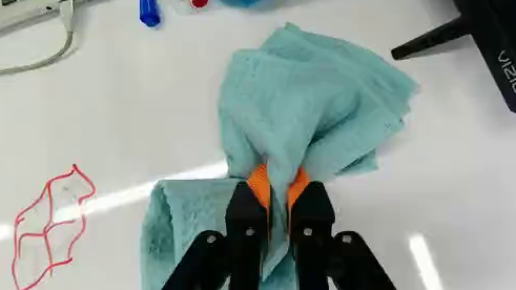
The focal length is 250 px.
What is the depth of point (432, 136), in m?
0.220
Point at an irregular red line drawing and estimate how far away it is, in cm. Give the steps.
Position in the image: (49, 226)
Edges: (12, 274), (92, 184)
Size in pixels = sqrt((92 - 12)^2 + (274 - 184)^2) = 120 px
Physical size ≈ 9.8 cm
Distance from the camera = focal length * physical size / size in pixels = 250 * 9.8 / 120 = 20.4 cm
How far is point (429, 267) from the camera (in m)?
0.196
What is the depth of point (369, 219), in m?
0.205
